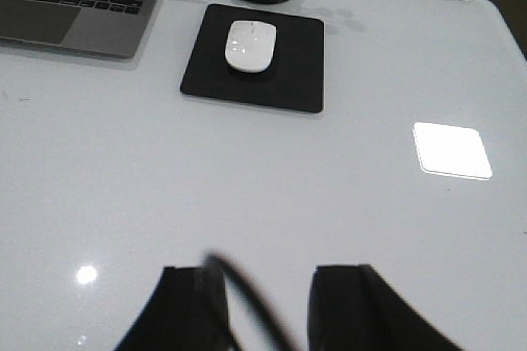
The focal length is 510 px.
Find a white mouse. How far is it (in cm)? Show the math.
Pixel: (251, 38)
Opposite edges: (227, 41), (273, 50)
Apparent span = sqrt((273 - 227)^2 + (50 - 41)^2) = 47 px
True span ≈ 5.6 cm
Distance = focal length * true span / apparent span = 510 * 5.6 / 47 = 60.8 cm
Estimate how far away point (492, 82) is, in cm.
65.6
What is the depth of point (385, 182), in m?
0.512
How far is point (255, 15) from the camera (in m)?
0.707
